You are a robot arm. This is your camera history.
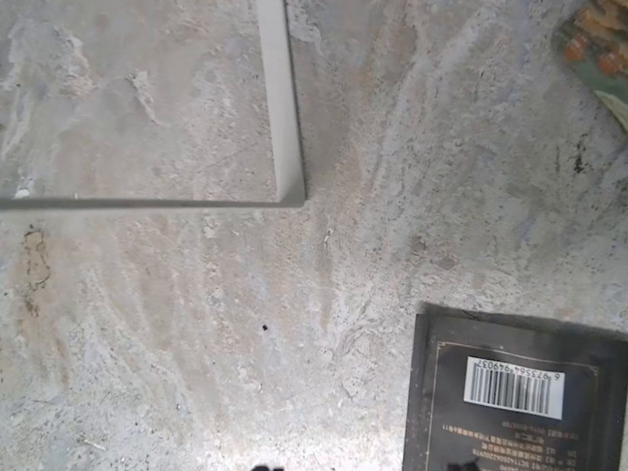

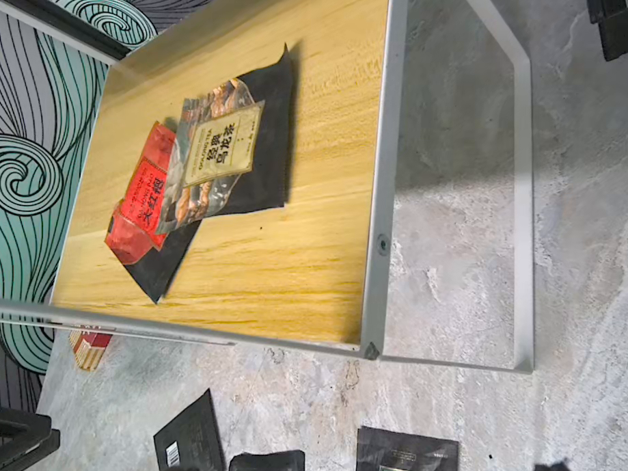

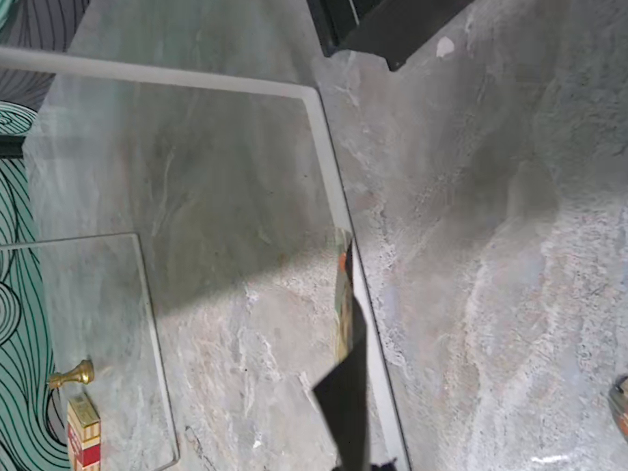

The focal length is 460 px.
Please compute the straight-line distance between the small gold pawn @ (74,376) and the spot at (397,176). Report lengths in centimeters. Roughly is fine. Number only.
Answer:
55
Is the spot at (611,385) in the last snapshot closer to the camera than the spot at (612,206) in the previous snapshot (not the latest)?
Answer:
Yes.
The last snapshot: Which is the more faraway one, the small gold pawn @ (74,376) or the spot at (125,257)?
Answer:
small gold pawn @ (74,376)
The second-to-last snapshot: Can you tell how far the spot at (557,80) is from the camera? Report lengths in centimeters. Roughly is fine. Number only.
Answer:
29
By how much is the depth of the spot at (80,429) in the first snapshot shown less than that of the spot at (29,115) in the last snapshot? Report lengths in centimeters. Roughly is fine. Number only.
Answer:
54
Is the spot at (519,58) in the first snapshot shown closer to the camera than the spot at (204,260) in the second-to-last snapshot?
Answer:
Yes.
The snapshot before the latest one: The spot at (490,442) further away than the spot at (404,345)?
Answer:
No.
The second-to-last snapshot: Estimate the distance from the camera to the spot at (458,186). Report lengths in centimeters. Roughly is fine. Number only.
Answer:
32
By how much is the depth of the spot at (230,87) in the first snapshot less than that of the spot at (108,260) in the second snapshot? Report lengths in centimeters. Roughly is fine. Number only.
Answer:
10
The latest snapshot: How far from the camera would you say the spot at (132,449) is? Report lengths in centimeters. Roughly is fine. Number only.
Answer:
52
